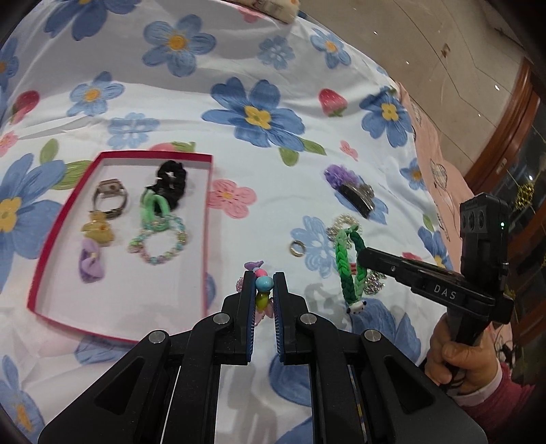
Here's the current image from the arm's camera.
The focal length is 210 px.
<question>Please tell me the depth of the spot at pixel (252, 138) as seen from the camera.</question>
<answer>About 432 millimetres from the camera.</answer>
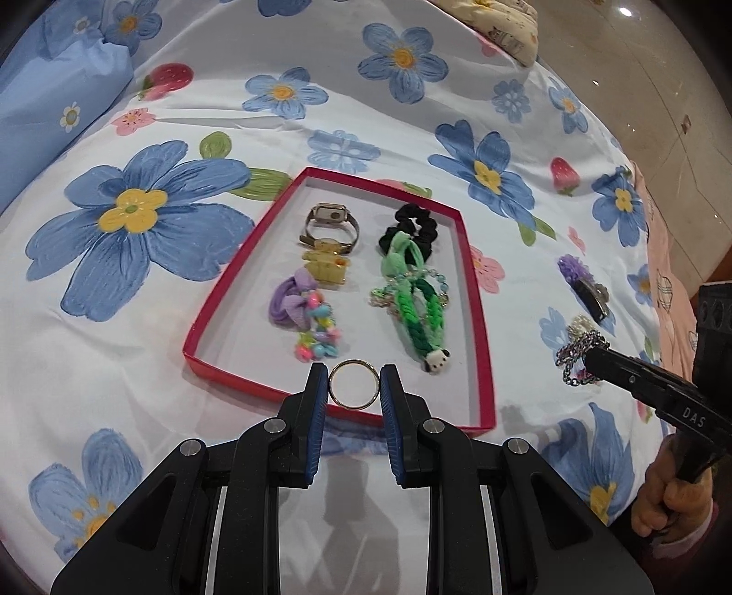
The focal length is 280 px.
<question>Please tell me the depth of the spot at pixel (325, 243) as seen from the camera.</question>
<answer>About 243 millimetres from the camera.</answer>
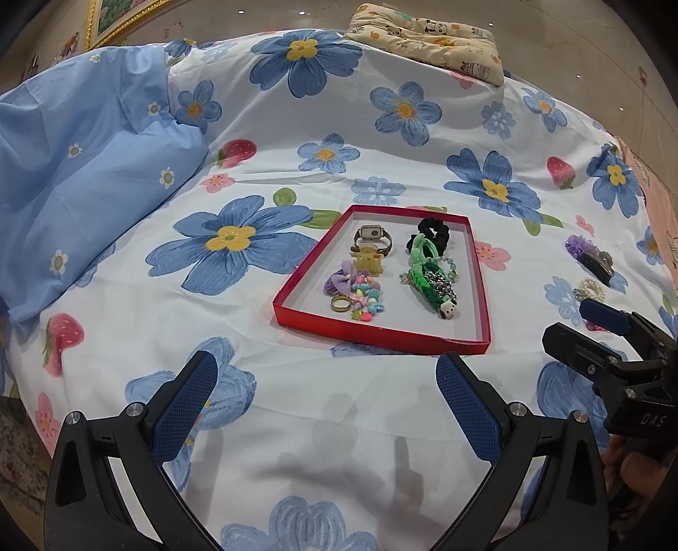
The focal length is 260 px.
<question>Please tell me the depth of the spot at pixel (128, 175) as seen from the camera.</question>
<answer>About 404 millimetres from the camera.</answer>
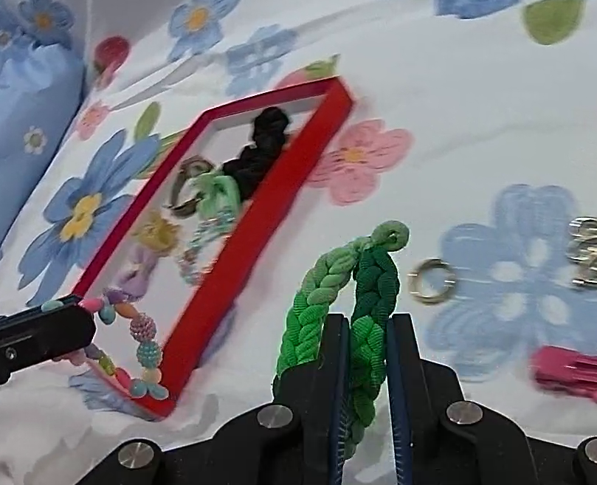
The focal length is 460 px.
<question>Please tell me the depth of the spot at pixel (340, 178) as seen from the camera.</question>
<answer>About 314 millimetres from the camera.</answer>
